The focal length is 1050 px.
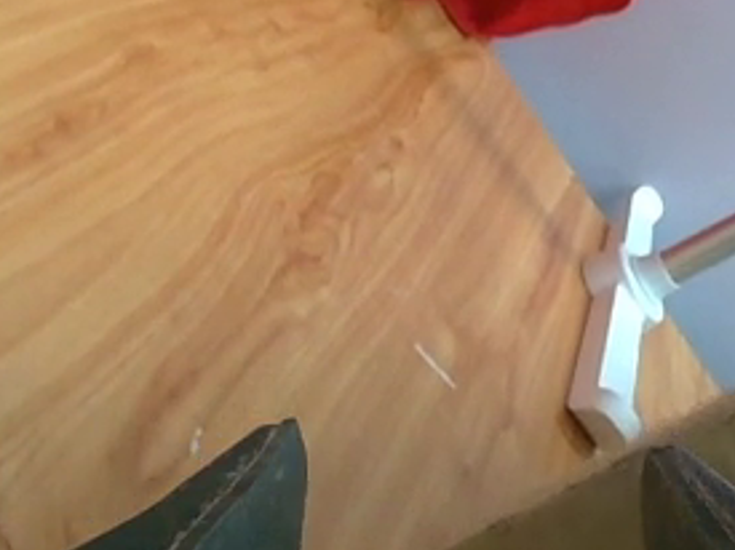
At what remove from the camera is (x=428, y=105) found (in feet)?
1.900

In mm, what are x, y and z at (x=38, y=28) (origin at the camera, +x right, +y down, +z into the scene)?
(-98, -74, 329)

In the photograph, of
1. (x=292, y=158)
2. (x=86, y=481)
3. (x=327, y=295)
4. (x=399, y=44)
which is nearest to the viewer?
(x=86, y=481)

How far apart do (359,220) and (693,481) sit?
1.071 feet

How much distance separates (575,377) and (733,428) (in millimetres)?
403

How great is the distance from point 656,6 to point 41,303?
0.611 meters

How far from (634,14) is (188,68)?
478 millimetres

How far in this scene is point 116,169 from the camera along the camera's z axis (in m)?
0.322

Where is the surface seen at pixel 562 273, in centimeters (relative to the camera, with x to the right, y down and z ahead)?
(11.9, -0.1, 62.6)

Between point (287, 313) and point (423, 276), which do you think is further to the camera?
point (423, 276)

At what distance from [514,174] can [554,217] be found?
48mm

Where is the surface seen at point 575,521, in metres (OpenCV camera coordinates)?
(0.030, 0.036, 0.149)

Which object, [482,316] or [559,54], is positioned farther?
[559,54]

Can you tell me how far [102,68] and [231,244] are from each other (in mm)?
68

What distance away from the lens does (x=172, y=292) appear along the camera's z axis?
313 millimetres

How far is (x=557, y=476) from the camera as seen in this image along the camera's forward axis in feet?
1.535

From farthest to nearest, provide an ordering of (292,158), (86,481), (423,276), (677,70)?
(677,70) > (423,276) > (292,158) > (86,481)

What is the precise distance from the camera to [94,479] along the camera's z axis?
0.829ft

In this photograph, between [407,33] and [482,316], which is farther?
[407,33]

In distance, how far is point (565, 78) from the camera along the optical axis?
80.2 cm

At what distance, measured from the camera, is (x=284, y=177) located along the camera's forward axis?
1.333 ft

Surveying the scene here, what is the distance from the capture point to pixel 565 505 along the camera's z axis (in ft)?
0.492

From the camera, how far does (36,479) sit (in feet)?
0.784
